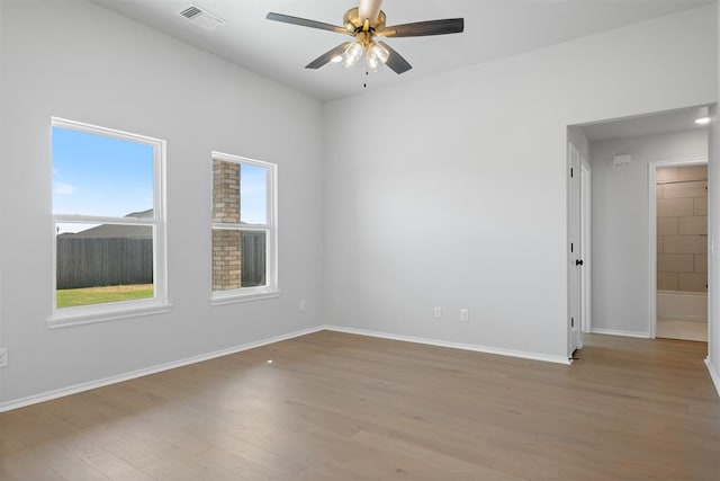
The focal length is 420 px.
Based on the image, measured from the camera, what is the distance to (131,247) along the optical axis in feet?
12.3

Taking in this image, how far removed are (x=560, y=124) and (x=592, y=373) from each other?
7.56ft

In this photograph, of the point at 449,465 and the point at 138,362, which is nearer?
the point at 449,465

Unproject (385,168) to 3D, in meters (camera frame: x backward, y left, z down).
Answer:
(-5.24, -0.31, -0.89)

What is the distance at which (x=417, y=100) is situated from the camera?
4.94 meters

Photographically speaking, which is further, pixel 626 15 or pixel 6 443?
pixel 626 15

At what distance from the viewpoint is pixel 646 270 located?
5246 mm

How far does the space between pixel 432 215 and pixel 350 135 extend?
62.6 inches

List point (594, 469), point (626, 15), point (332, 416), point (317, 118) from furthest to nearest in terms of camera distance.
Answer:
point (317, 118), point (626, 15), point (332, 416), point (594, 469)

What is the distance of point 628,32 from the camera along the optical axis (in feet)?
12.2

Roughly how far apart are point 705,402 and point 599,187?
3.27 meters

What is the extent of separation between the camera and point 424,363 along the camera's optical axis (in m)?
4.05

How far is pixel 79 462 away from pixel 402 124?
14.1 ft

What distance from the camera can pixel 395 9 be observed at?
134 inches

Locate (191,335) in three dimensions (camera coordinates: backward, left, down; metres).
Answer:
(-4.08, 1.62, 0.91)

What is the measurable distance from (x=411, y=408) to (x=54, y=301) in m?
2.72

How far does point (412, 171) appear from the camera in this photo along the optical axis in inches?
197

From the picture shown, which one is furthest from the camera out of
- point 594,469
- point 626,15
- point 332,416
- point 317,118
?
point 317,118

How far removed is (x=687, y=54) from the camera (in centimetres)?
350

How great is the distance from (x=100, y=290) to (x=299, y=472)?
8.10ft

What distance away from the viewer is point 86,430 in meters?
2.55

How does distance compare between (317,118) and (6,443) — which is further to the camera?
(317,118)

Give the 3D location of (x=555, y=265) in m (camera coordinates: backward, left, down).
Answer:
(-4.09, -1.88, 0.24)
